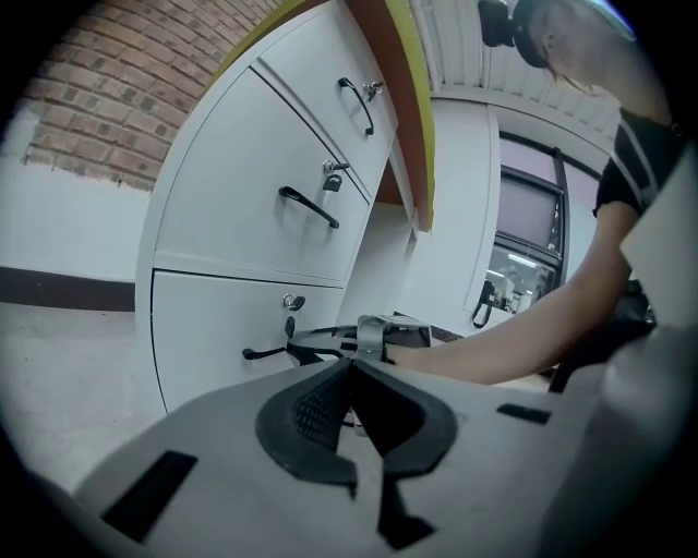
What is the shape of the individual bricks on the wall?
The individual bricks are rectangular.
distance camera the handle at (266, 352)
[cm] Tell me briefly.
I'd estimate 19.2 cm.
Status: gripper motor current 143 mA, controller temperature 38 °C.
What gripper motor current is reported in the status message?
The reported gripper motor current is 143 mA.
Depth to point (331, 197), please. [cm] Tell me briefly.
Roughly 23.0 cm.
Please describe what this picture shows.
The picture shows a fisheye view past a gripper toward a white drawer cabinet with dark handles and locks, with a brick-and-white wall behind it and a person in a dark top reaching in from the right.
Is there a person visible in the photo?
Yes, a person is visible on the right side of the photo.
